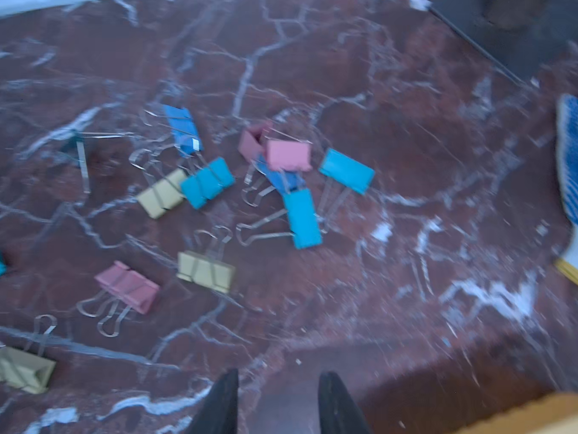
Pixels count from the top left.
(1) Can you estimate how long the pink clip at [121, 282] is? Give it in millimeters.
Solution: From one end to the other, the pink clip at [121, 282] is roughly 54 millimeters.
